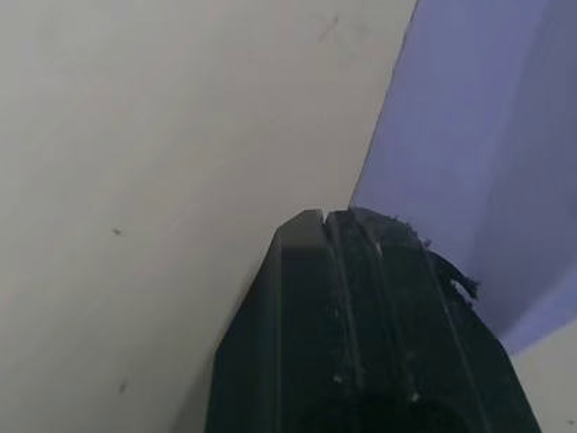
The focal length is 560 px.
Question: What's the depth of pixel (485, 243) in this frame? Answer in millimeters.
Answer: 96 millimeters

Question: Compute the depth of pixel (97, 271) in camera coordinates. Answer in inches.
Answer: 3.7 inches

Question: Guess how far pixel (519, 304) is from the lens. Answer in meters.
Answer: 0.090 meters

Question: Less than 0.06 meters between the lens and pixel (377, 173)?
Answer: no

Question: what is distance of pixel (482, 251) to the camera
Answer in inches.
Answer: 3.7 inches

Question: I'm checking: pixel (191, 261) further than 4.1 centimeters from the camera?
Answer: yes

